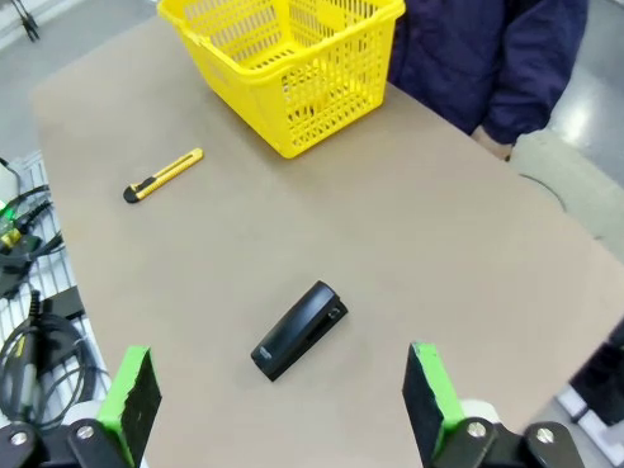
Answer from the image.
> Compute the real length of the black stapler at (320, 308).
4.5 inches
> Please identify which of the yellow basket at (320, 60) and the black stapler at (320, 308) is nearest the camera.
The black stapler
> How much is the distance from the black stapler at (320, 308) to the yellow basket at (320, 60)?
11.9 inches
